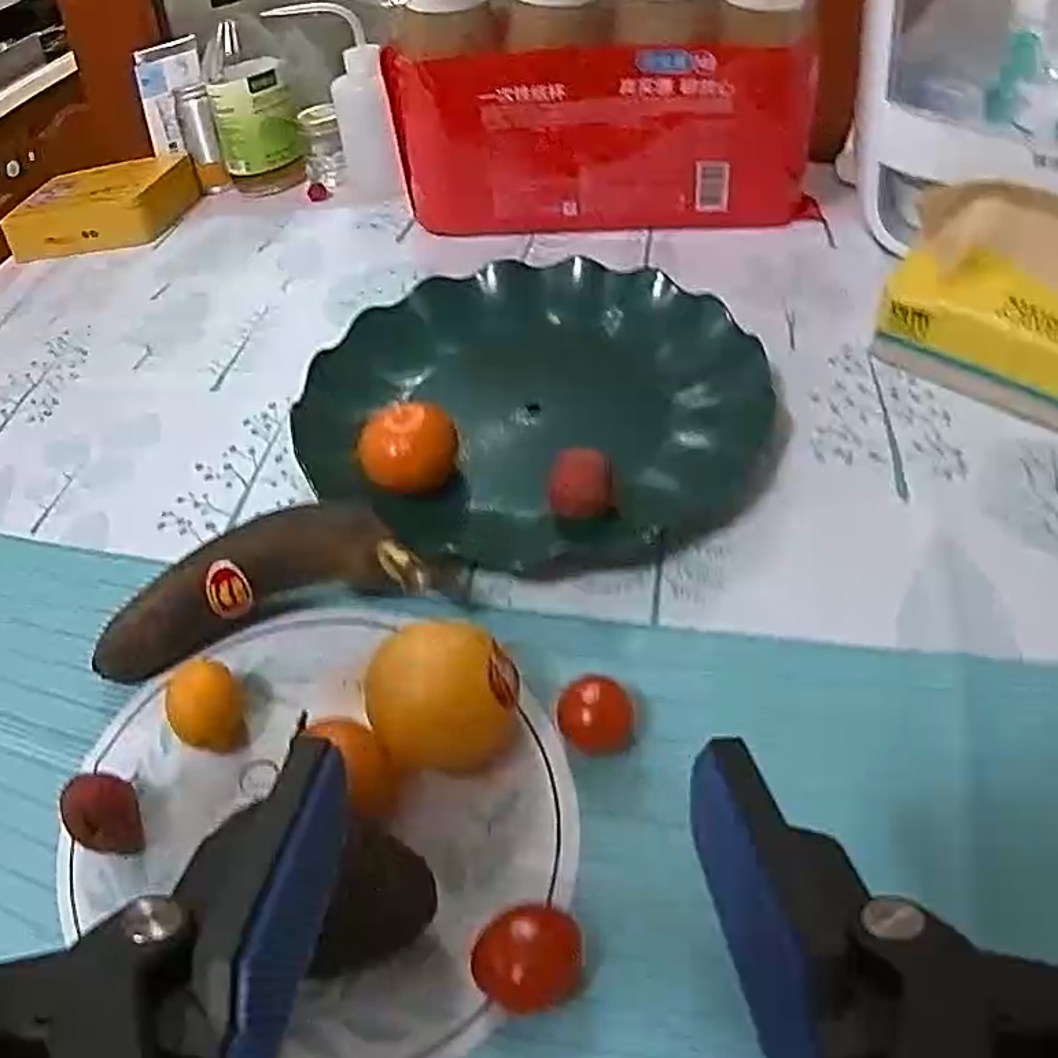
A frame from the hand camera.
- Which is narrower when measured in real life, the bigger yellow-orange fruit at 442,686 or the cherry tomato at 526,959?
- the cherry tomato
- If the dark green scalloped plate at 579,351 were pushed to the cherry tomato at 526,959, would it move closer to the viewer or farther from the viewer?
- closer
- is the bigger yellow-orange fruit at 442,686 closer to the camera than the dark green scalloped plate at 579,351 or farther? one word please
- closer
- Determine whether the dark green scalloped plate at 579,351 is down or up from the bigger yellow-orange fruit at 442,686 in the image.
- up
